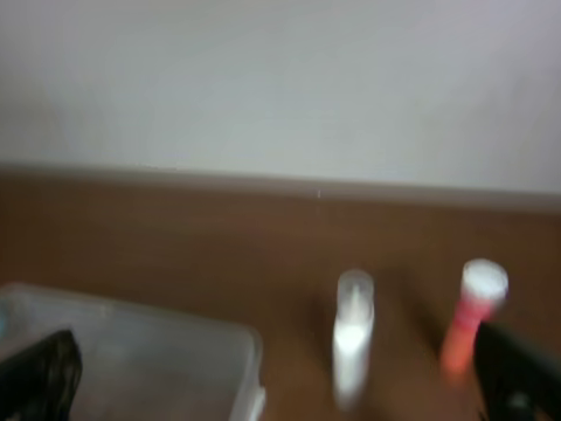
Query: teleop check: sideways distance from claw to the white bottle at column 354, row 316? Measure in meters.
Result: 0.079 meters right
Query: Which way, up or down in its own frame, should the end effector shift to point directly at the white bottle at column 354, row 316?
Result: down
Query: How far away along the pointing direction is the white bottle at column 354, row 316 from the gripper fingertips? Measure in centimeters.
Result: 18.9 centimeters
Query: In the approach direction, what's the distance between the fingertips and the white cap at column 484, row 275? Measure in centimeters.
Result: 20.4 centimeters
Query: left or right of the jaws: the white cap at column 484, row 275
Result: right
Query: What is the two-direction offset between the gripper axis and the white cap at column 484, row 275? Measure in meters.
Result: 0.192 meters right, 0.117 meters down
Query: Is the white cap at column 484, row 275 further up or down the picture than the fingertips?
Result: up
